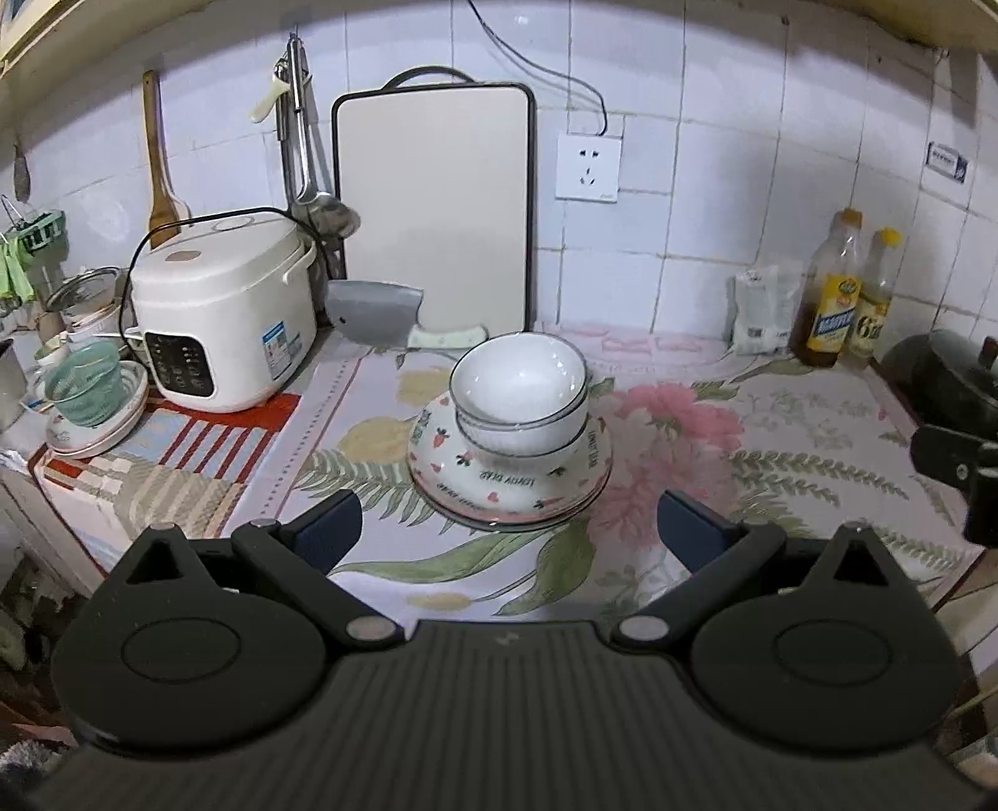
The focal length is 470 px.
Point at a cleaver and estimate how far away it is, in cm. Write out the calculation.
Pixel: (375, 314)
Edge pixels: (404, 347), (409, 287)
Span in the image = sqrt((409 - 404)**2 + (347 - 287)**2) = 60 px
Physical span ~ 8.8 cm
Depth = focal length * physical span / span in the image = 470 * 8.8 / 60 = 68.9 cm
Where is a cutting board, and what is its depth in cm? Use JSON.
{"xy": [435, 165], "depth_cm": 56.5}
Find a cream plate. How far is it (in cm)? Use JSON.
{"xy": [473, 494], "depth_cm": 42.4}
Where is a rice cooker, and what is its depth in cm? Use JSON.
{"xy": [223, 299], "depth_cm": 44.7}
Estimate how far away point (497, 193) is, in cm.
57.6
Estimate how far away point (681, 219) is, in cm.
60.1
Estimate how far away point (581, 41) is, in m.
0.47
